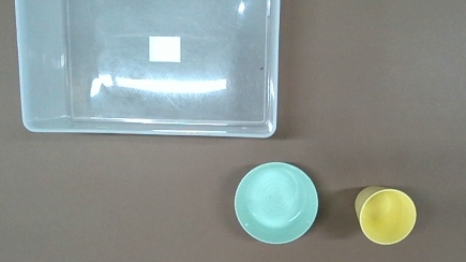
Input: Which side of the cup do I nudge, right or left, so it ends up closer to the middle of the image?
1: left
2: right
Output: 2
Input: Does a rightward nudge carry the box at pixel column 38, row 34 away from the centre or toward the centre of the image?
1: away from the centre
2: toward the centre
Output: 2
